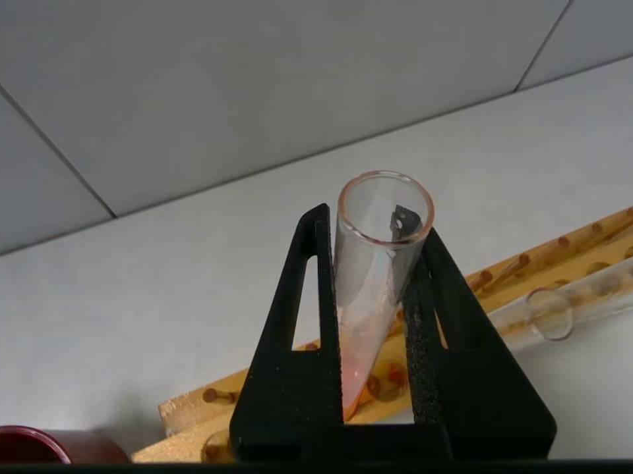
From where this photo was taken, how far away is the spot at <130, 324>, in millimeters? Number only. 319
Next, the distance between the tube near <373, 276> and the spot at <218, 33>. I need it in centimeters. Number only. 19.6
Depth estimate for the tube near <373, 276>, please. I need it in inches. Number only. 4.1
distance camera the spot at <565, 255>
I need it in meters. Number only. 0.274
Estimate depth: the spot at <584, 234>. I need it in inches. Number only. 10.9
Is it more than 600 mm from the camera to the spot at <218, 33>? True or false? False
